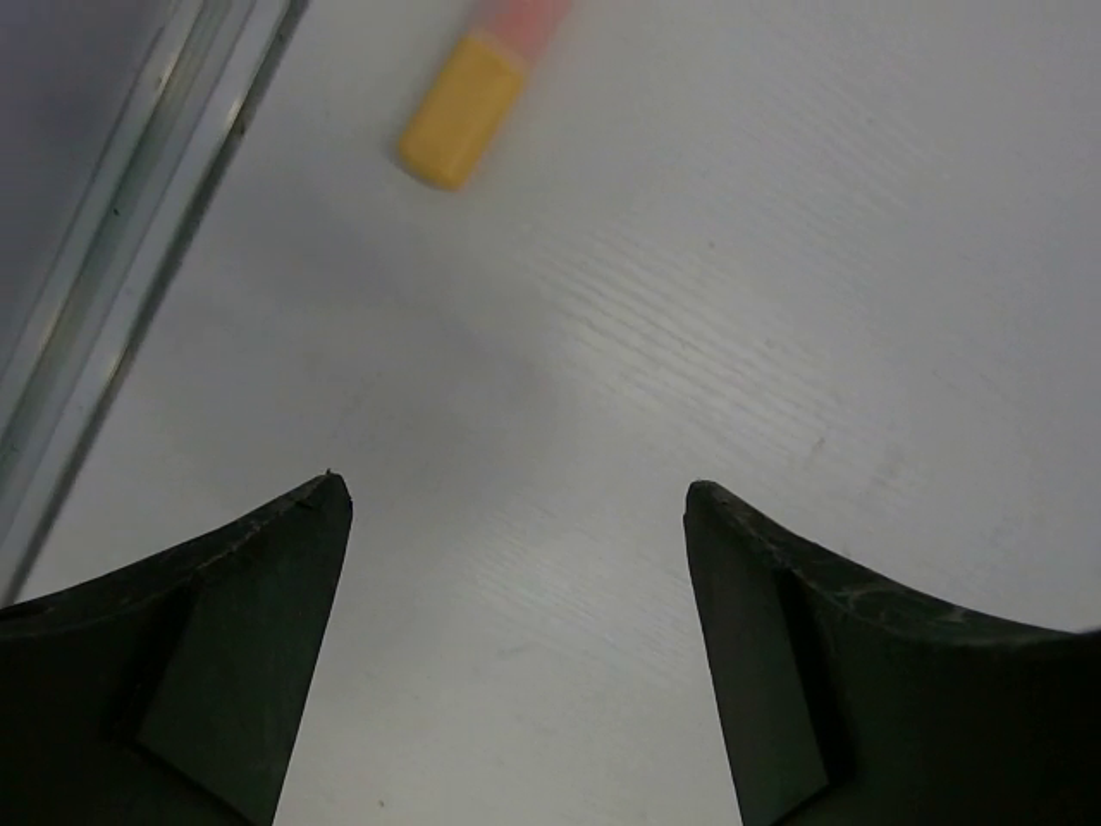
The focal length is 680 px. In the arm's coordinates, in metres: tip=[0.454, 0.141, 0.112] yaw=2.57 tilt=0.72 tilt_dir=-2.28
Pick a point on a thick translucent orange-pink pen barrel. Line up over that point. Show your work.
Thick translucent orange-pink pen barrel: pixel (456, 121)
Spot straight below the gripper: (494, 423)
Gap right in the picture ≈ -0.012 m
Gap up in the picture ≈ 0.096 m
Picture right, in the arm's axes = (cos(yaw), sin(yaw)) = (cos(2.57), sin(2.57)) = (-0.841, 0.541)
Picture up, in the arm's axes = (-sin(yaw), cos(yaw)) = (-0.541, -0.841)
Move = gap right * picture right + gap up * picture up = -0.012 * (-0.841, 0.541) + 0.096 * (-0.541, -0.841) = (-0.042, -0.087) m
New position = tip + move = (0.454, 0.141) + (-0.042, -0.087) = (0.412, 0.054) m
Distance to move = sqrt((-0.042)^2 + (-0.087)^2) = 0.097 m
Lined up to begin with (within 0.02 m)? 0.097 >= 0.02, so no
